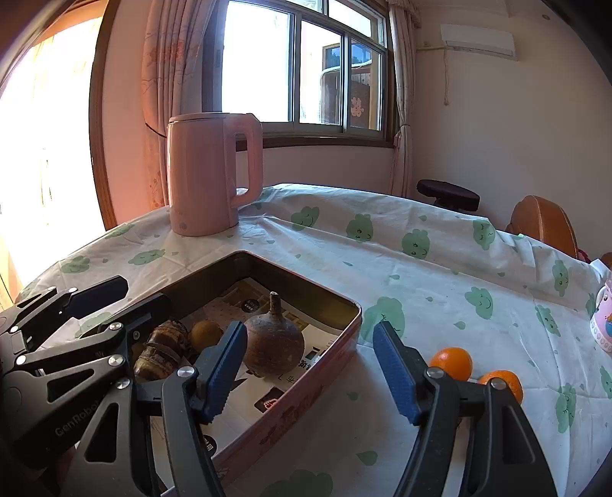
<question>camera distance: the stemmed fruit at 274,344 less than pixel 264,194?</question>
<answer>yep</answer>
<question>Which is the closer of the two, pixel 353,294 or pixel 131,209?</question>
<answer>pixel 353,294</answer>
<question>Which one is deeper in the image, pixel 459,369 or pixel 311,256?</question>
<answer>pixel 311,256</answer>
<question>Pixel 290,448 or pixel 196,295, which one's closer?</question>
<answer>pixel 290,448</answer>
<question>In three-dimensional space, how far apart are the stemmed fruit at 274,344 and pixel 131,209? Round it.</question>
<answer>approximately 105 centimetres</answer>
